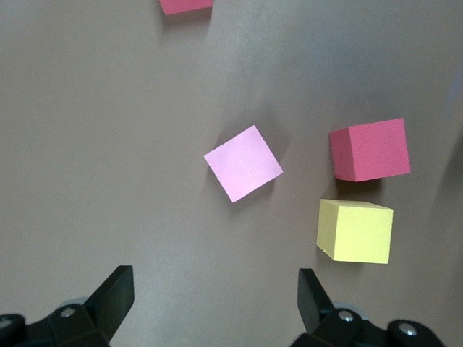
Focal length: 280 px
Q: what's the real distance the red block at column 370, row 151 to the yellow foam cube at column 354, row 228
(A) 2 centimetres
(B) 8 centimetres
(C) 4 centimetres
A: B
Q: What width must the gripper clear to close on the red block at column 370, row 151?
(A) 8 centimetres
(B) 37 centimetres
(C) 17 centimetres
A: A
